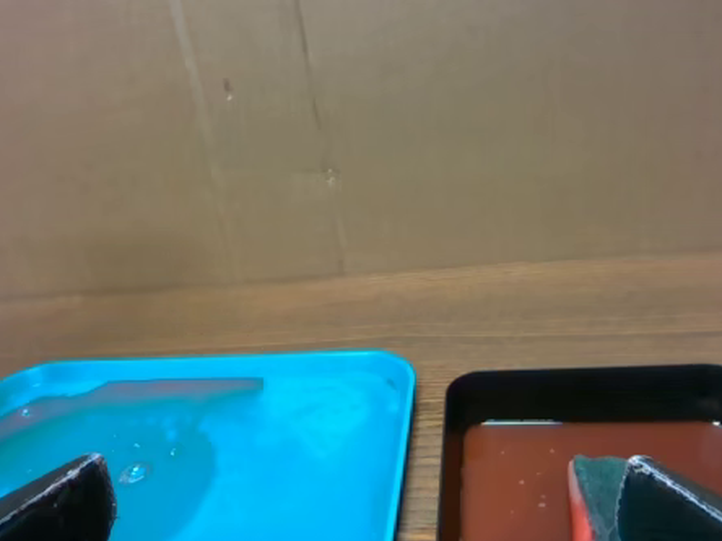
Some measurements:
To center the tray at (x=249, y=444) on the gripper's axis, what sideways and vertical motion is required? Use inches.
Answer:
The gripper should go 3.4 in left and 7.8 in down.
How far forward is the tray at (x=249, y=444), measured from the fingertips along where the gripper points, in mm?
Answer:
It's 238 mm.
